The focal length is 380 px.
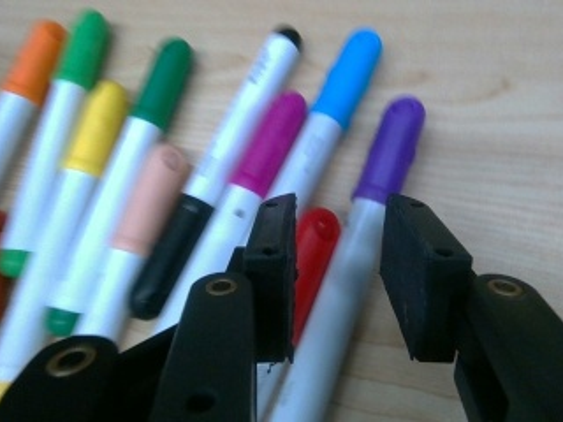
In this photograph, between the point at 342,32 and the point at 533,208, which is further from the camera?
the point at 342,32

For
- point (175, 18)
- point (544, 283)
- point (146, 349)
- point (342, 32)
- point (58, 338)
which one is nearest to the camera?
point (146, 349)

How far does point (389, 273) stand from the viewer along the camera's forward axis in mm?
96

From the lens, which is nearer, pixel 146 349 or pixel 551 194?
pixel 146 349

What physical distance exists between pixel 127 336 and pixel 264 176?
8.0 cm

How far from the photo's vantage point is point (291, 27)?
0.170 meters

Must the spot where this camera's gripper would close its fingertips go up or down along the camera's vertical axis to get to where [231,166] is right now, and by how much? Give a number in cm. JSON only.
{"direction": "up", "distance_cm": 2.4}

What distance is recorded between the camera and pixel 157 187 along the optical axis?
5.97 inches

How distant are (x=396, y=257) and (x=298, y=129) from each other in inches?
3.10

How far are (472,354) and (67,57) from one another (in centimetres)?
20.9

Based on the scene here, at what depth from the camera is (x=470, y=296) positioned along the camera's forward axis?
6.9cm

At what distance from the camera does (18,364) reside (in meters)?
0.142

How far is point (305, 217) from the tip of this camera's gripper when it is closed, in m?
0.027

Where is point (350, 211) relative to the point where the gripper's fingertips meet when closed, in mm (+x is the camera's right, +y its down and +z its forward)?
(10, -6, 24)

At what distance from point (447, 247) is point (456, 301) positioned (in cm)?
1.1

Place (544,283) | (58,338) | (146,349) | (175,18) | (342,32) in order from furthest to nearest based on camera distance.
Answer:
(175,18)
(342,32)
(58,338)
(544,283)
(146,349)

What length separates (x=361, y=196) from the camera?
0.440 ft

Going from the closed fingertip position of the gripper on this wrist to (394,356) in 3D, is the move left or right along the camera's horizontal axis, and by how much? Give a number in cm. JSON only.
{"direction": "right", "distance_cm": 2.3}

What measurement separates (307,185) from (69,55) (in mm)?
137

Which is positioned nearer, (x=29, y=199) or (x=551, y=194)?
(x=551, y=194)

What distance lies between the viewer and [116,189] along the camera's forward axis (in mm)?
157

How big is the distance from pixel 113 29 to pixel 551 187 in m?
0.223

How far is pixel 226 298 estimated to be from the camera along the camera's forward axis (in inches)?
2.73

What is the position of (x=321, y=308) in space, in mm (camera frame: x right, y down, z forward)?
(13, 32, 124)

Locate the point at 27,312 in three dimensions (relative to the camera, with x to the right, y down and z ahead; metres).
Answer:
(-0.094, 0.038, 0.146)

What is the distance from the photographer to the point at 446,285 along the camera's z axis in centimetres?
7.2

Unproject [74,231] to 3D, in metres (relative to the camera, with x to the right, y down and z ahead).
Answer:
(-0.083, 0.008, 0.158)
